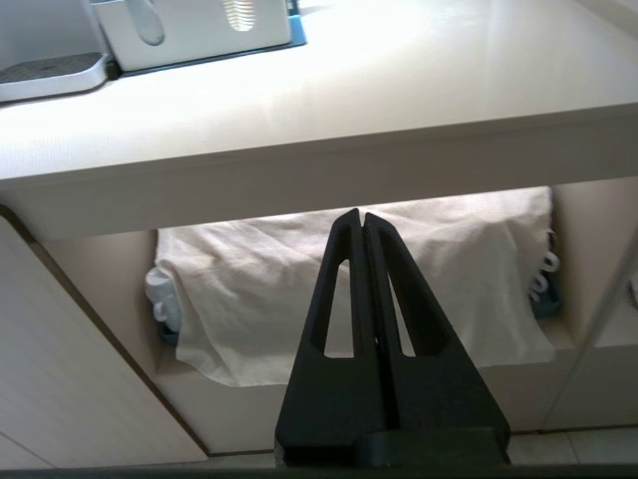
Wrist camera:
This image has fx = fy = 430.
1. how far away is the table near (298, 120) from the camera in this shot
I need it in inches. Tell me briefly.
Close to 20.1 in.
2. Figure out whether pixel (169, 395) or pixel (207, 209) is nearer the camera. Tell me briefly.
Closer: pixel (207, 209)
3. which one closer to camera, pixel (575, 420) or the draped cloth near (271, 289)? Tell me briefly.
The draped cloth near (271, 289) is closer.
